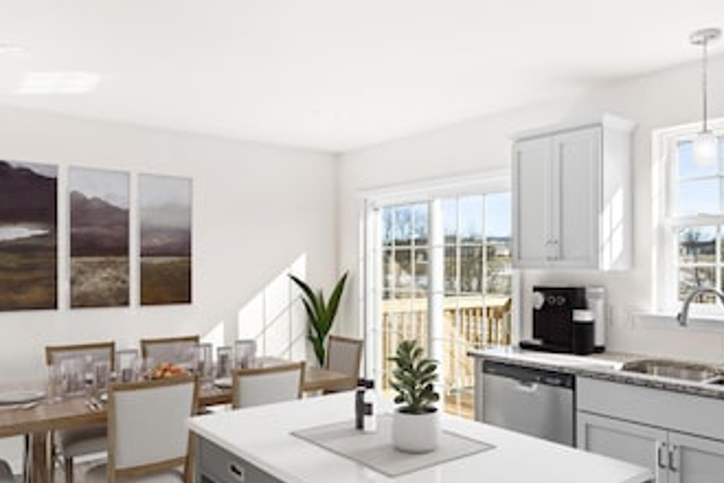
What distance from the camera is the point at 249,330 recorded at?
18.2ft

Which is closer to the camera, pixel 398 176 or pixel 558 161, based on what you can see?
pixel 558 161

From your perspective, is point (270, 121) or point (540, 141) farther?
point (270, 121)

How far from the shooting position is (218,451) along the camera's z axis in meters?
2.12

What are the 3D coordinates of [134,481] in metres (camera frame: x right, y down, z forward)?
(-1.08, 1.16, 3.09)

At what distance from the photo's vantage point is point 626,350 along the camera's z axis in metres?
3.50

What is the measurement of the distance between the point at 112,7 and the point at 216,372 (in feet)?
7.05

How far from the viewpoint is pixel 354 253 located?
5.93 meters

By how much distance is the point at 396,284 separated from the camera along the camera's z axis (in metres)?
5.57

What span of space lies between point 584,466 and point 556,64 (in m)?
2.43

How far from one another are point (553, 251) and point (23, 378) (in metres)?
3.68

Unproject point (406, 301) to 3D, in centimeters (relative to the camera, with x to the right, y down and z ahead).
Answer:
(41, 53, 542)

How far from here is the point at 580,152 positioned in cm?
349

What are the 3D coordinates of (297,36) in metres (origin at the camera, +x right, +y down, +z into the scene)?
(-0.29, -0.98, 3.14)

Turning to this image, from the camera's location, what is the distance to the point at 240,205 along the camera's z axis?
5.57 m

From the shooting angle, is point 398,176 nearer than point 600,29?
No

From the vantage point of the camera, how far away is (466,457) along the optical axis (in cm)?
173

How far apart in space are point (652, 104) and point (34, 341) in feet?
14.2

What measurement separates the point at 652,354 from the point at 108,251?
387 centimetres

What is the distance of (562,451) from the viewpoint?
177cm

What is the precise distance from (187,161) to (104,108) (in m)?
0.84

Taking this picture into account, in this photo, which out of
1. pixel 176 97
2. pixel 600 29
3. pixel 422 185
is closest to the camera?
pixel 600 29

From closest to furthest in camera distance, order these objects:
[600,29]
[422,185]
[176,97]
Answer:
[600,29], [176,97], [422,185]
